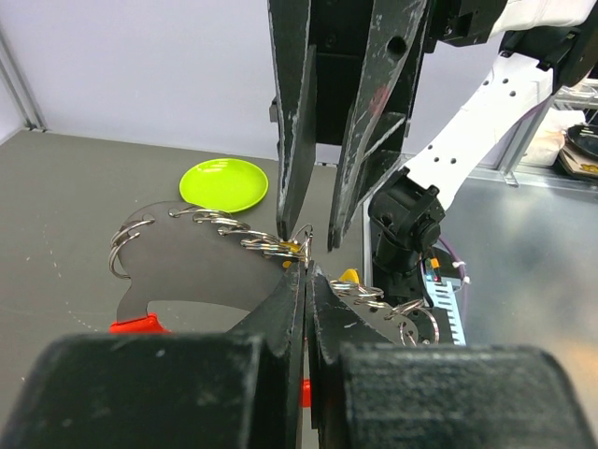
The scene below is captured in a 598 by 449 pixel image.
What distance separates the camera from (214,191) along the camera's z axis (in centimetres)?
63.8

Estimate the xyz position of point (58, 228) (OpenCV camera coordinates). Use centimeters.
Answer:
(-37.8, 0.6, 55.6)

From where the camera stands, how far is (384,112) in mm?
178

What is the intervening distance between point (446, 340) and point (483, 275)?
0.14m

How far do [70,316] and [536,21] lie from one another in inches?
23.69

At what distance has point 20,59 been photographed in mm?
715

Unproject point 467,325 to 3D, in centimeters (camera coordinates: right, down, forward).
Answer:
(21.8, 13.4, 48.2)

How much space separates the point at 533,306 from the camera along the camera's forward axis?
0.51 meters

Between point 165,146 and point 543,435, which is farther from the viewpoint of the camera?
point 165,146

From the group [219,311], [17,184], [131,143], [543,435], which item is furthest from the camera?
[131,143]

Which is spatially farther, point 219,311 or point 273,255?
point 219,311

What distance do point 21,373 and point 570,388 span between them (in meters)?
0.52

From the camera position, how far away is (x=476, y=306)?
0.51 metres

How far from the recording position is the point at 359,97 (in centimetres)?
14.5

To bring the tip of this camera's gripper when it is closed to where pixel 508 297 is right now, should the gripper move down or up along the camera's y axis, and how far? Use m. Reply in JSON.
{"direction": "down", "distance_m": 0.085}

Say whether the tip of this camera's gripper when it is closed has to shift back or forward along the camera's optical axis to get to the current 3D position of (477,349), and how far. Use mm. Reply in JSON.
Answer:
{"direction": "back", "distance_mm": 116}

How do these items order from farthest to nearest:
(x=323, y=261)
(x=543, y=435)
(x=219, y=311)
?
(x=323, y=261), (x=219, y=311), (x=543, y=435)

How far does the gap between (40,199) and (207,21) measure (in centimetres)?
41.2

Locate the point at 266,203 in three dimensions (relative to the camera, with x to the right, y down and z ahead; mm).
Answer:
(-64, -37, 632)

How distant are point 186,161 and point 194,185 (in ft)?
0.31

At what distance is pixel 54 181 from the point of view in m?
0.64

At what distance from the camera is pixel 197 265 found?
135mm

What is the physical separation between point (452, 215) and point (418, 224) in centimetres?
24.5

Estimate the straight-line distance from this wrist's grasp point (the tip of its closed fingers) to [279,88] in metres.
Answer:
0.08

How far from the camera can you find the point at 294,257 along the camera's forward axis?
0.469ft

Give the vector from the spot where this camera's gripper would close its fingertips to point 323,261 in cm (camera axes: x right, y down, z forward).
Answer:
(2.9, 3.5, 39.7)

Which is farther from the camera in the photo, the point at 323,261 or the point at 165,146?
the point at 165,146
